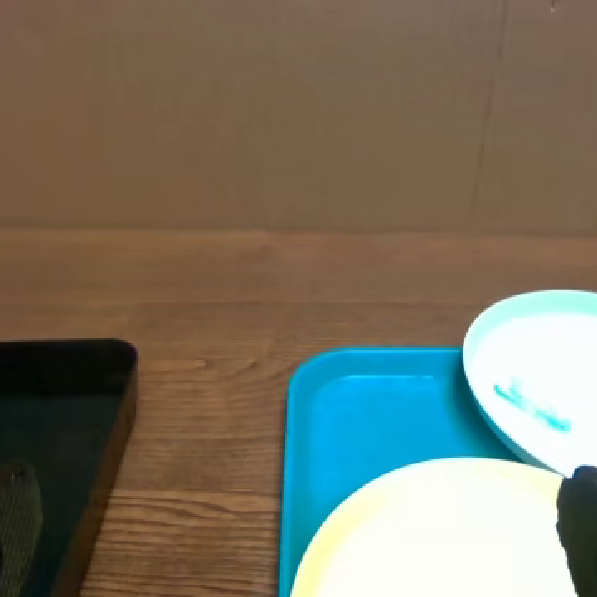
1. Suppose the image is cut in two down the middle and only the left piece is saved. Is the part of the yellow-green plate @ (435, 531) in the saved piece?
No.
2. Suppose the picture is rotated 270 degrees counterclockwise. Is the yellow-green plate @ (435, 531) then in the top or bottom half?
Bottom.
